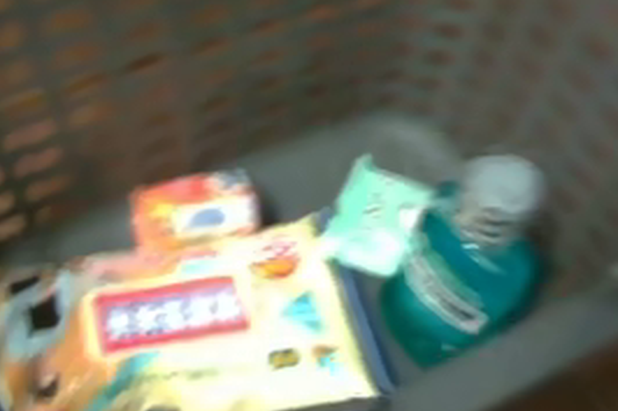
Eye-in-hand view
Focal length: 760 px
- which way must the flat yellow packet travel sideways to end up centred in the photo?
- Right.
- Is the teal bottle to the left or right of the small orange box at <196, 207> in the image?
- Right.
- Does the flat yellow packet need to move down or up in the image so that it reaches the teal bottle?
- Up.
